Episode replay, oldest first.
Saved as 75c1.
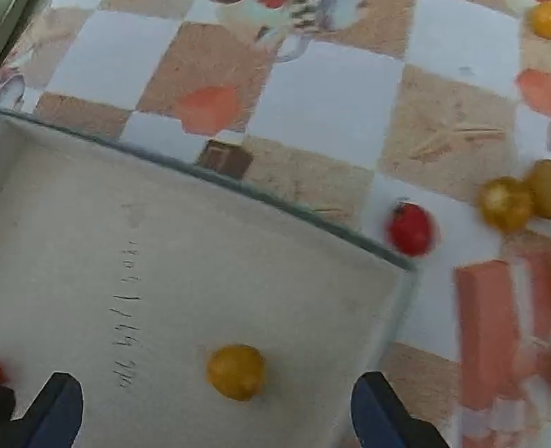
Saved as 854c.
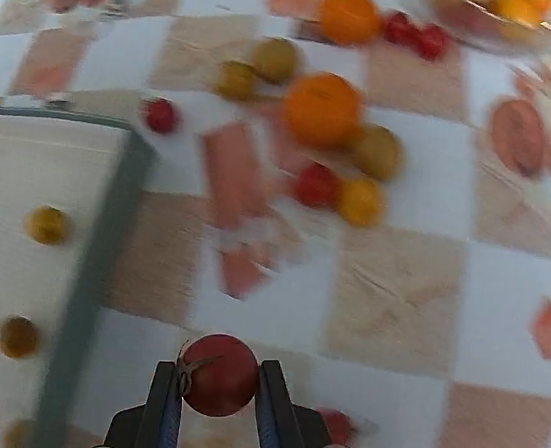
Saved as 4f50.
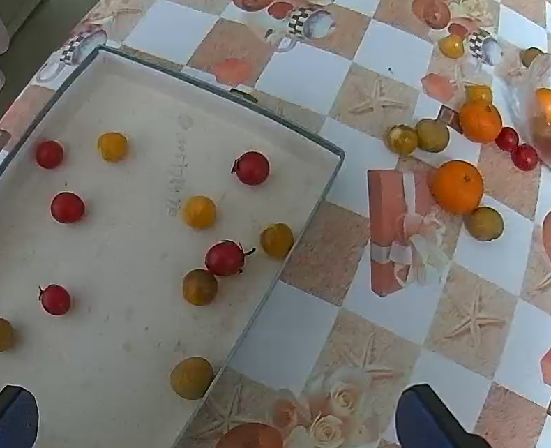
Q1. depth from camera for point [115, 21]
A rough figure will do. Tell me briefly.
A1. The depth is 346 mm.

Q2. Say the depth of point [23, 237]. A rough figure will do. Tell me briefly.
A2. 277 mm, roughly.

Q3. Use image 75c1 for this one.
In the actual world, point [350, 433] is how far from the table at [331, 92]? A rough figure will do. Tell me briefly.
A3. The distance is about 151 mm.

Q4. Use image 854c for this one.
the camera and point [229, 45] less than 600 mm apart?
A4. yes

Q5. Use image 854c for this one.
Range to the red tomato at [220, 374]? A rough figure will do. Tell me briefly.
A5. It's about 107 mm away.

